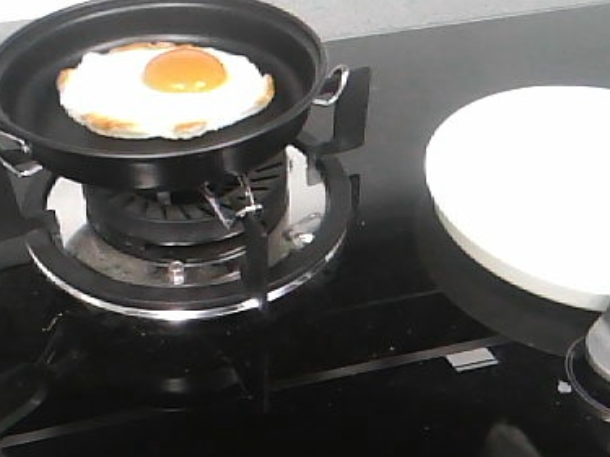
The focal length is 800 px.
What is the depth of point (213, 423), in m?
0.341
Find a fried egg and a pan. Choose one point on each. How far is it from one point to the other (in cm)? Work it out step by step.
Fried egg: pixel (139, 90), depth ≈ 39.6 cm
Pan: pixel (130, 163), depth ≈ 33.3 cm
Offset across the image ≈ 4.9 cm
Depth offset = 39.6 - 33.3 = 6.3 cm
Distance = √(offset across the image² + depth offset²) = √(4.9² + 6.3²) = 8.0 cm
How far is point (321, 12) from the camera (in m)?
0.623
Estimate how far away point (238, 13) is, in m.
0.431
